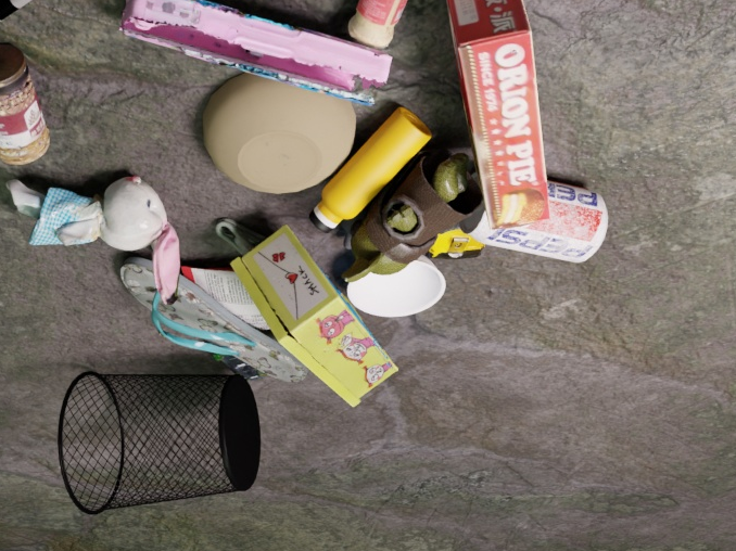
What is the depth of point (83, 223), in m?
0.989
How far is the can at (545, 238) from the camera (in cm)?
103.0
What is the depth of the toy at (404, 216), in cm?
100.0
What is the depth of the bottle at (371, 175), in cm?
98.3
